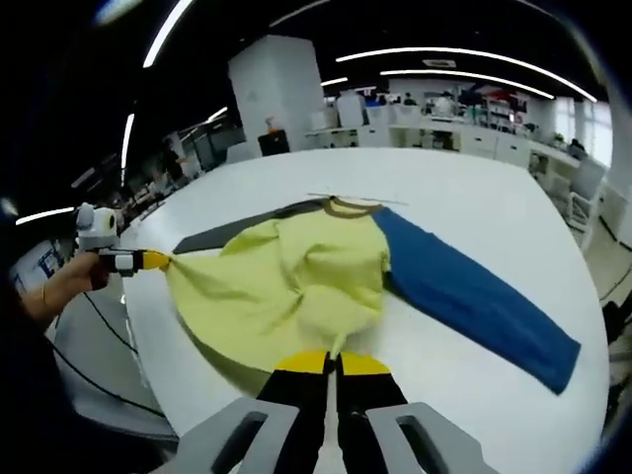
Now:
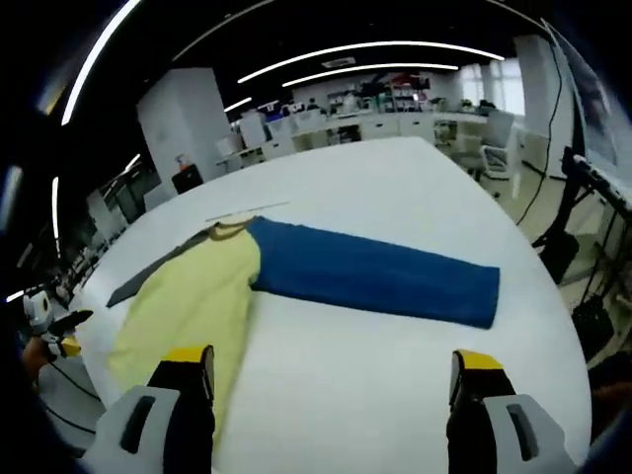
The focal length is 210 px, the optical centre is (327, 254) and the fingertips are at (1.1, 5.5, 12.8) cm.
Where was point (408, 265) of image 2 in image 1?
[513, 308]
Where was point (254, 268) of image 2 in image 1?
[383, 260]
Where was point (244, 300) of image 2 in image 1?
[372, 293]
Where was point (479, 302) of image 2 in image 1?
[558, 369]
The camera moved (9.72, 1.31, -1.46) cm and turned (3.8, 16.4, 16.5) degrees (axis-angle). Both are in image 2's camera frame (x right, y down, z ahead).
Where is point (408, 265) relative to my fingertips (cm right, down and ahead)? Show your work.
In image 1: (513, 308)
Lens distortion: too large to triangulate
Depth ~ 23.7 cm
Right of the camera ~ 9.6 cm
Down from the camera ~ 1.2 cm
Offset = (right, down, depth) - fingertips = (9.6, 1.2, 23.7) - (1.1, 5.5, 12.8) = (8.5, -4.3, 10.9) cm
Between the fingers? no
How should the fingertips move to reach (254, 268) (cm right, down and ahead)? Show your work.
In image 1: (383, 260)
Lens distortion: small
Without the rotation = (383, 260) rotated by (-3.8, -16.4, -16.5) degrees = (324, 266)
Shift in x = 324 - 254 = 70 px
Pixels from centre = 324 - 327 = -3 px
Depth = (focal length * move right - pixels from centre * move ahead) / shift = (210 * 9.72 - (-3) * (-1.46)) / 70 = (2041.2 - 4.38) / 70 = 2036.82 / 70 = 29.1 cm
Right of the camera ~ -10.6 cm
Down from the camera ~ 1.9 cm
Offset = (right, down, depth) - fingertips = (-10.6, 1.9, 29.1) - (1.1, 5.5, 12.8) = (-11.7, -3.6, 16.3) cm
Between the fingers? no
